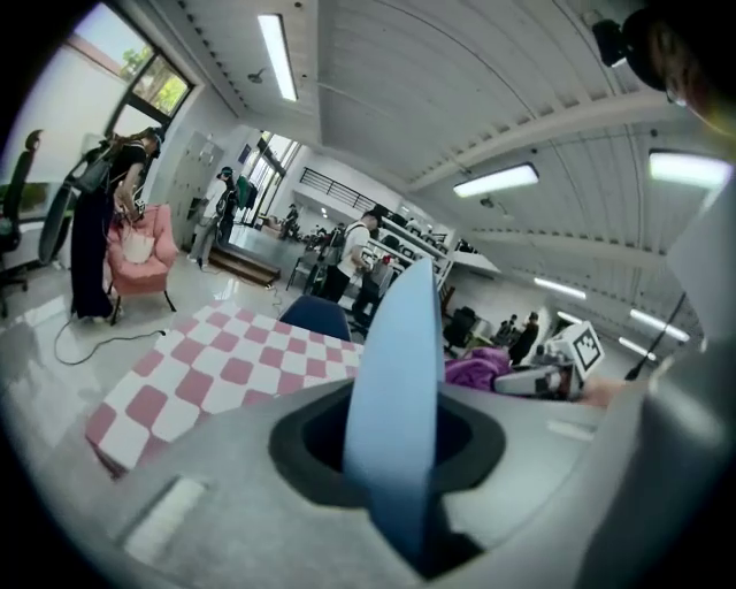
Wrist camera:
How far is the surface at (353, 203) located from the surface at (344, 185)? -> The Euclidean distance from the surface at (353, 203) to the surface at (344, 185) measures 698 mm.
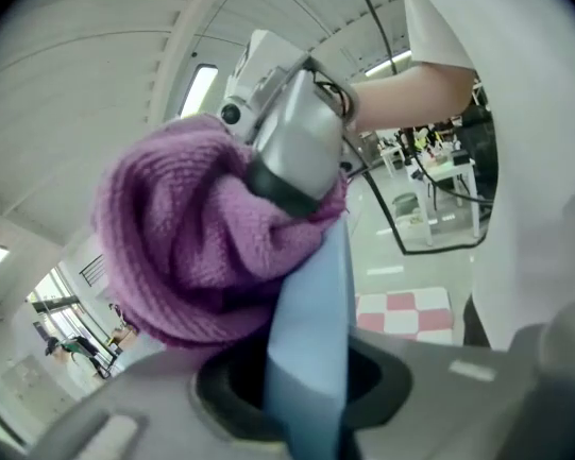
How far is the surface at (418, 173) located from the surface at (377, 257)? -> The Euclidean distance from the surface at (418, 173) to the surface at (377, 257) measures 1051 mm.
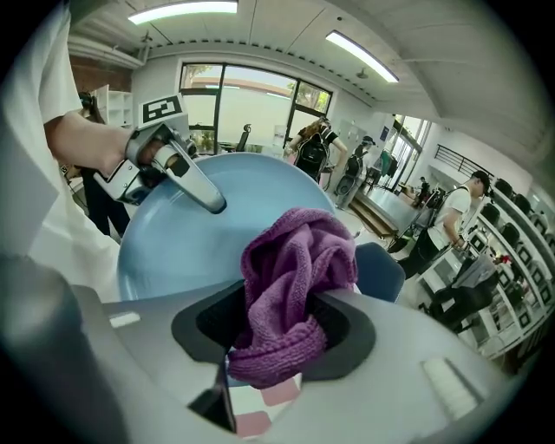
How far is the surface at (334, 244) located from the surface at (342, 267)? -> The Euclidean distance from the surface at (334, 244) to the surface at (342, 267) measures 19 mm.
